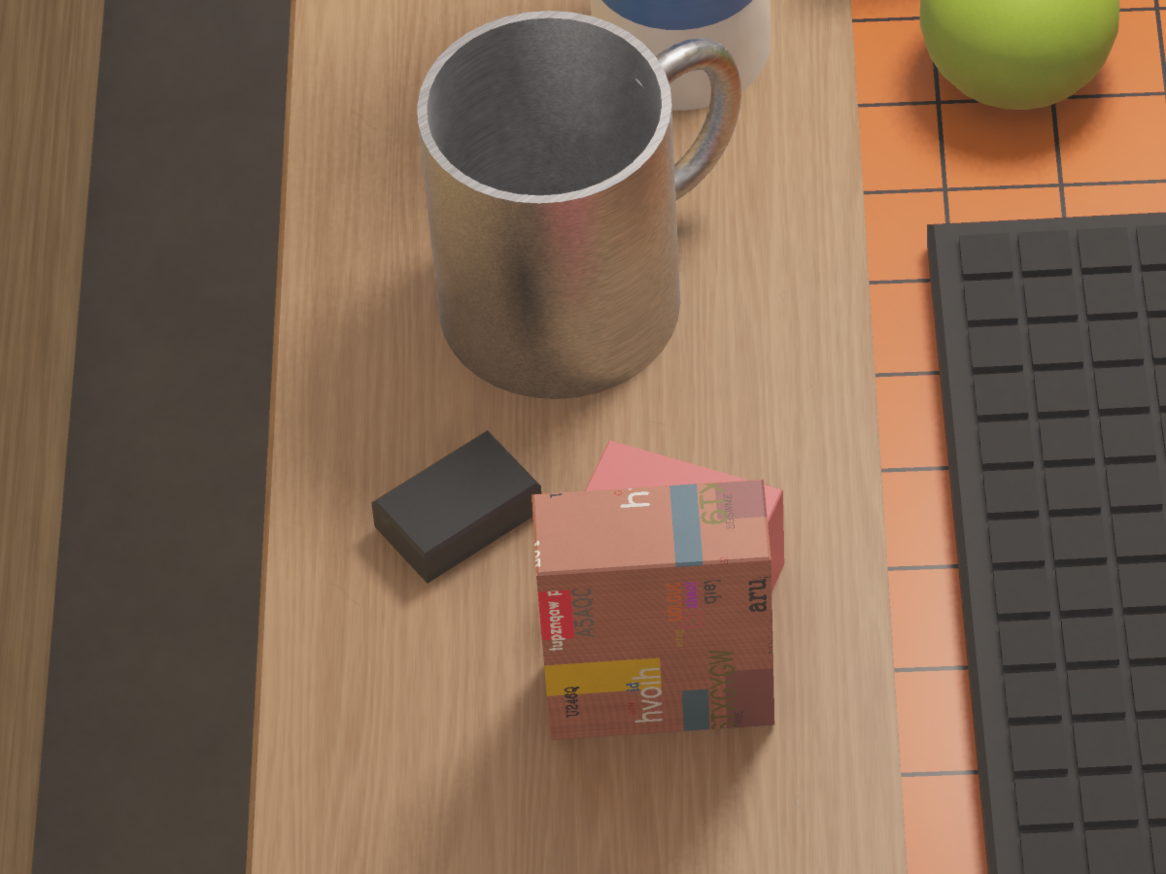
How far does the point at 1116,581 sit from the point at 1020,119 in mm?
200

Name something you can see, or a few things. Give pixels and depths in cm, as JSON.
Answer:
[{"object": "block", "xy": [456, 506], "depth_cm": 149.2}, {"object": "mug", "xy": [574, 253], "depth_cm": 147.8}]

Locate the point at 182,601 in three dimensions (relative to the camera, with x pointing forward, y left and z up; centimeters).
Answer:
(263.7, 22.0, -9.0)

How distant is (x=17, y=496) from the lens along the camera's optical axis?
2.521 meters

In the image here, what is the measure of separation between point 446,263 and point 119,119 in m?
1.369

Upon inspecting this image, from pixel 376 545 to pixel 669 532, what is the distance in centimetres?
14.2

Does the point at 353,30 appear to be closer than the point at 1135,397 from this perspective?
No

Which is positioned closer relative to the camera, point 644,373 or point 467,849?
point 467,849

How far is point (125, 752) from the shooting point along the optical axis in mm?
2579

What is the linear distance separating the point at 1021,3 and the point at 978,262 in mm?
87

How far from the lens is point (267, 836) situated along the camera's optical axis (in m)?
1.439

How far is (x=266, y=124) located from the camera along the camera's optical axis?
284.5 centimetres

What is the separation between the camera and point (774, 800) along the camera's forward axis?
1439 millimetres

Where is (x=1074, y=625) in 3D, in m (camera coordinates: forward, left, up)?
(1.452, -0.148, -0.057)

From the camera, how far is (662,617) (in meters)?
1.407

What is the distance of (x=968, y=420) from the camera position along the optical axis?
150.4 centimetres

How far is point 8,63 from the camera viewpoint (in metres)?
2.525

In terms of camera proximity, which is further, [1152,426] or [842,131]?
[842,131]
